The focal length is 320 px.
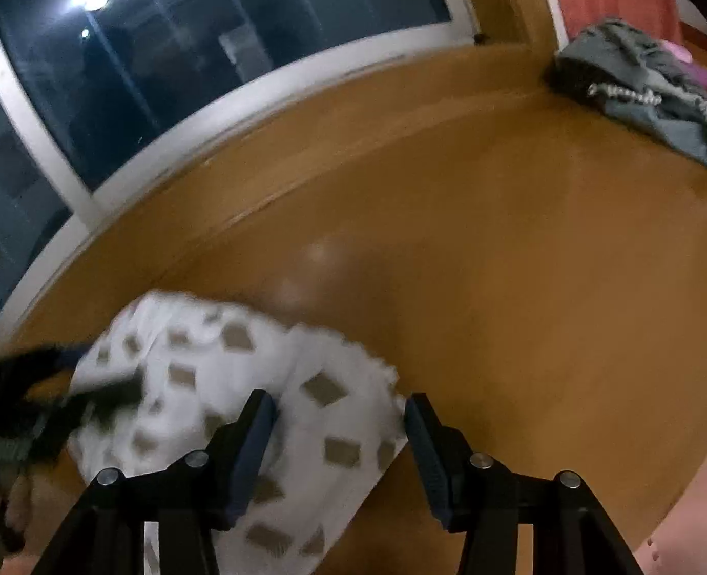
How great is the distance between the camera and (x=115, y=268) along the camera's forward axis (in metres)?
0.311

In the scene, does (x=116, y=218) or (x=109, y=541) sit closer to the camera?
(x=109, y=541)

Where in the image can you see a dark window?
(152,67)

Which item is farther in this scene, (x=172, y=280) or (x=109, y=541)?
(x=172, y=280)

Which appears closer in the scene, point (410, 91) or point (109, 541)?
point (109, 541)

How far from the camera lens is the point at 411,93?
0.991 ft

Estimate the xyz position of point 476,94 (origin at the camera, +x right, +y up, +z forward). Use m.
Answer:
(0.155, 0.242, 0.318)

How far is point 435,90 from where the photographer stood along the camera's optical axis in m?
0.307

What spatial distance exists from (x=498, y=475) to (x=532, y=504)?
0.045 ft

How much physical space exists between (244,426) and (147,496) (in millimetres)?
40

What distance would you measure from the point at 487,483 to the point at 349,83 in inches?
13.45

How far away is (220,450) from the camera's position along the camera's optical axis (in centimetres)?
7.7

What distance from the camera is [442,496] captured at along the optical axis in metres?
0.068

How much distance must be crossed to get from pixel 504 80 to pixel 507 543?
1.509 feet

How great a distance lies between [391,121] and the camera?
31.5 centimetres

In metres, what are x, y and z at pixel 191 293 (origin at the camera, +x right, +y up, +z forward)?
(-0.161, -0.003, 0.287)

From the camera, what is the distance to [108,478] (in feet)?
0.177

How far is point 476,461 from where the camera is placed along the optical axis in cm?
7.3
